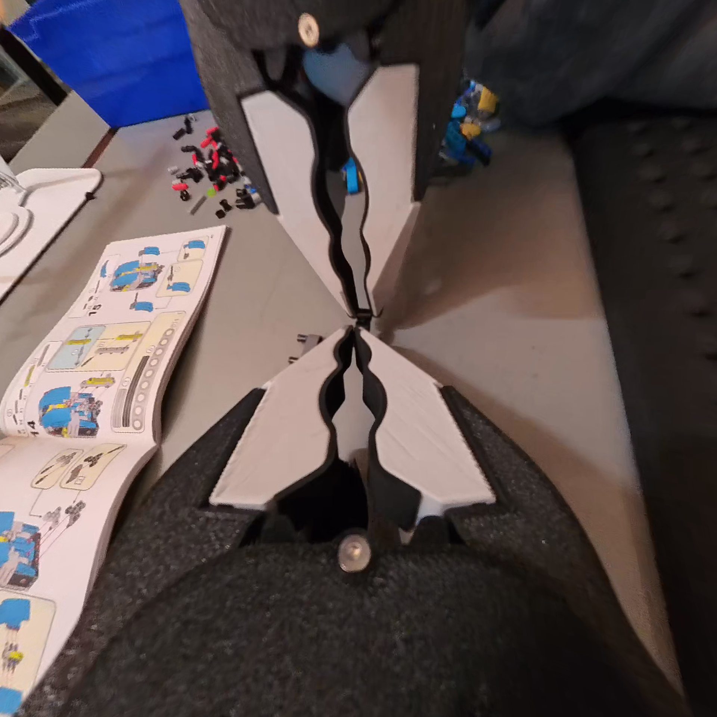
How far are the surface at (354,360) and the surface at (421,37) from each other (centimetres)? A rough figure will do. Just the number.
14
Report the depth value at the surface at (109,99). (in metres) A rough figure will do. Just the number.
0.36
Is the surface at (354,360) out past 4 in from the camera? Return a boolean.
True
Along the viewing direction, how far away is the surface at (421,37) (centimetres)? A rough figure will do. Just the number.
9
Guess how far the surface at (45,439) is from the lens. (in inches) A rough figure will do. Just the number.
8
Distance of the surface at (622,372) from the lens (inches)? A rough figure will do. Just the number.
6
